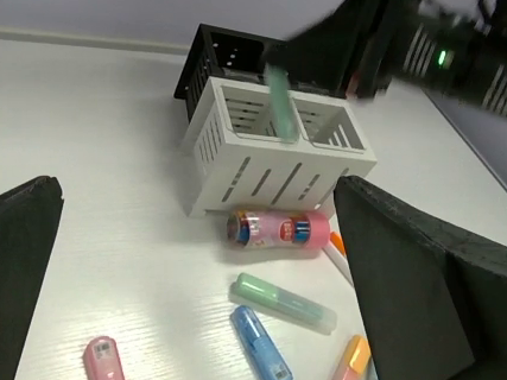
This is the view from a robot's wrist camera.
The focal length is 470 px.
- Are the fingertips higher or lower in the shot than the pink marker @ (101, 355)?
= higher
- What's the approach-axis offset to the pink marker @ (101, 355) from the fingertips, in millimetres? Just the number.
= 20
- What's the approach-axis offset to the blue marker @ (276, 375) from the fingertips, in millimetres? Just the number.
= 15
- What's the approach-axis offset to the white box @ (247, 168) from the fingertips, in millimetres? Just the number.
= 200
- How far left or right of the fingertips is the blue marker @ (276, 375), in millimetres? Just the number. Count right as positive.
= 64
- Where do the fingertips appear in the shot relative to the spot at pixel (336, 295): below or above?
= above
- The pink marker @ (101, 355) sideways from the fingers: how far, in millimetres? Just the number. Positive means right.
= -91
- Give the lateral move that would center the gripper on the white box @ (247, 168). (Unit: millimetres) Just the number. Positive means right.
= 41
